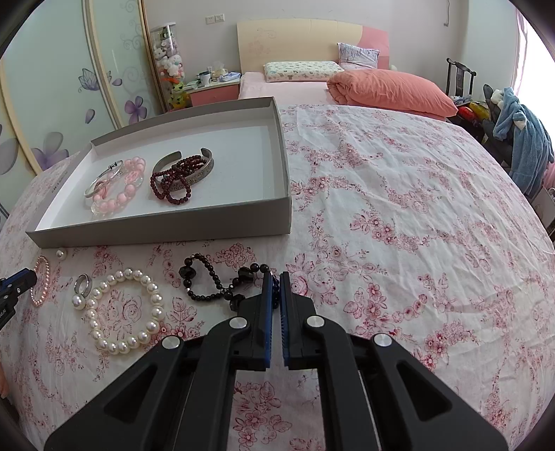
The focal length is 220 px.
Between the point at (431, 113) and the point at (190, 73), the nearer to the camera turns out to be the point at (431, 113).
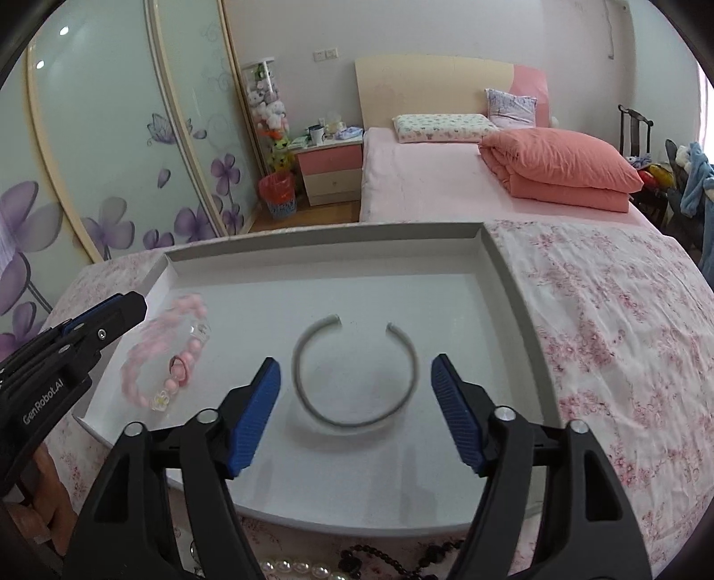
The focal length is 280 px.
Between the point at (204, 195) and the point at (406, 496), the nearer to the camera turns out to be the point at (406, 496).
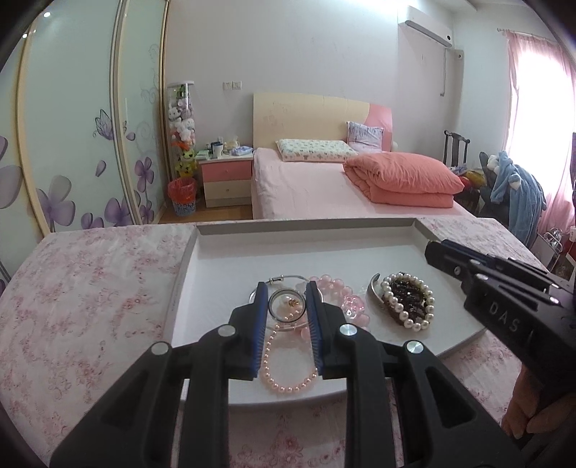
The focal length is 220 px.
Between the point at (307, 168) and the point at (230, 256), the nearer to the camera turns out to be the point at (230, 256).
